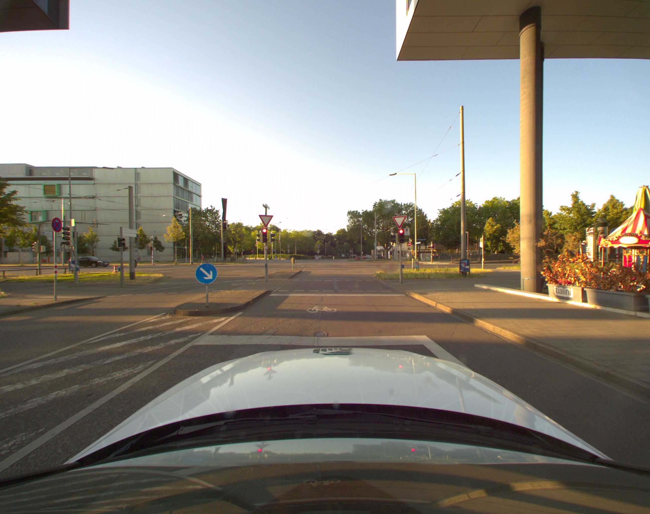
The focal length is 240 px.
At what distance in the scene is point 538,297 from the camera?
806 cm

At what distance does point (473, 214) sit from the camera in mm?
62900

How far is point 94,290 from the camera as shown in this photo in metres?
13.0

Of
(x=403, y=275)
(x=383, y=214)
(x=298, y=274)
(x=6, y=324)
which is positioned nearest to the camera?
(x=6, y=324)

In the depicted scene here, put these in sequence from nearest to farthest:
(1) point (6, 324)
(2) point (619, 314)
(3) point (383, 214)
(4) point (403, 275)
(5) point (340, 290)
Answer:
(2) point (619, 314)
(1) point (6, 324)
(5) point (340, 290)
(4) point (403, 275)
(3) point (383, 214)

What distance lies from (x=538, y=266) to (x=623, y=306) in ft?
12.1

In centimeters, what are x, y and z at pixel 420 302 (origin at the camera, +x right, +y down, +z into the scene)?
(312, 158, 836)

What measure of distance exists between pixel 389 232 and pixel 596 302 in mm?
58763

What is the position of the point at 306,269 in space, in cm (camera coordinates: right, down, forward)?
(-263, 151, 2722)

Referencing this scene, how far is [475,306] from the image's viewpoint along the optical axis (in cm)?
692

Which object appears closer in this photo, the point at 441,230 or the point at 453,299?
the point at 453,299

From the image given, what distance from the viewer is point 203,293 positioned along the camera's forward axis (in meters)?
10.8

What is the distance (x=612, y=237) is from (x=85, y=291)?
72.8 feet

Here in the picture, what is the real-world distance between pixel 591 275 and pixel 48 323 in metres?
14.3

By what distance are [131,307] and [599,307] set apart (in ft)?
44.7

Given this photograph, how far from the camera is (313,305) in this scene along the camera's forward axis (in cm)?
795

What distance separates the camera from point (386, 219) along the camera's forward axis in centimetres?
6371

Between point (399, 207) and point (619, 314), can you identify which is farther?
point (399, 207)

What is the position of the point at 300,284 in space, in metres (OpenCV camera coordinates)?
(-1.63, 1.59, 13.42)

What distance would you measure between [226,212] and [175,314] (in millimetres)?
70976

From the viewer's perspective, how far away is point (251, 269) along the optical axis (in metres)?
25.9

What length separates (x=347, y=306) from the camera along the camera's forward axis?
25.0ft

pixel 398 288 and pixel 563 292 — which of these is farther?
pixel 398 288
